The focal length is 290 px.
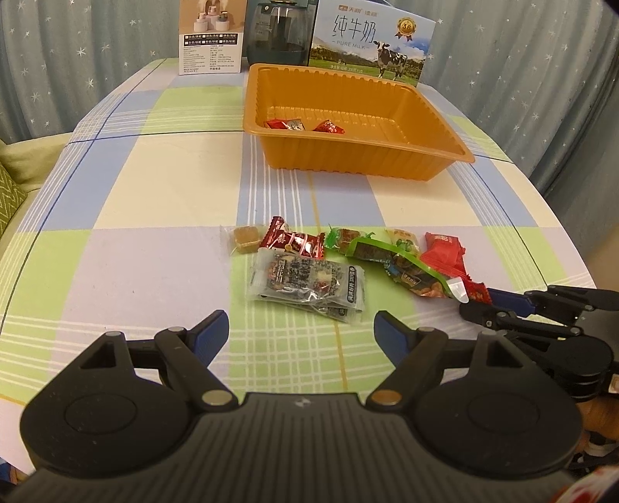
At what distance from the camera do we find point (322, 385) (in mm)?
178

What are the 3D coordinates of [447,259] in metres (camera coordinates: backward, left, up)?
(-0.231, -0.128, -0.013)

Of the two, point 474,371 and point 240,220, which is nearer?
point 474,371

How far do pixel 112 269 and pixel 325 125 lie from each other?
12.03 inches

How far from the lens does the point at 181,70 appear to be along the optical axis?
48.5 centimetres

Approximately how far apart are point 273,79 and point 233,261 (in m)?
0.30

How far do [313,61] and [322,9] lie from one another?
0.398ft

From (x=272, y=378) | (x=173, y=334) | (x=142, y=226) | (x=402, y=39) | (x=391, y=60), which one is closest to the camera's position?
(x=173, y=334)

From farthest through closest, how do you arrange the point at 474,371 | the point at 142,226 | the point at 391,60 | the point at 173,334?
the point at 391,60 > the point at 142,226 > the point at 173,334 > the point at 474,371

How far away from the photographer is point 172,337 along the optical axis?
3.48 inches

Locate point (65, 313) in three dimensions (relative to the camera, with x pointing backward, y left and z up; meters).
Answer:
(-0.171, 0.191, -0.056)

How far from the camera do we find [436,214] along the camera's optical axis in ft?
1.03

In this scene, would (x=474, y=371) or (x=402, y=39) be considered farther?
(x=402, y=39)

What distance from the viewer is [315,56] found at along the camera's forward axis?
51.7 cm

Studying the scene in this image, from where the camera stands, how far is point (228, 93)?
0.44 meters

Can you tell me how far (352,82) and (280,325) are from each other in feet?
1.24

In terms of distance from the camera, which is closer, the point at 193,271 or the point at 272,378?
the point at 272,378

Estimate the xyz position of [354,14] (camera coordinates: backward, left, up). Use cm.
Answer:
(-44.6, -10.9, 47.3)

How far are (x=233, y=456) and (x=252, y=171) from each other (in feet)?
0.98

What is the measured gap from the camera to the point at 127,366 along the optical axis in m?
0.07

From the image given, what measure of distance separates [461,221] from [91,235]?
1.328 ft

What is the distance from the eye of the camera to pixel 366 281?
238 mm

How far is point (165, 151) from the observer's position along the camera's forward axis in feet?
1.03
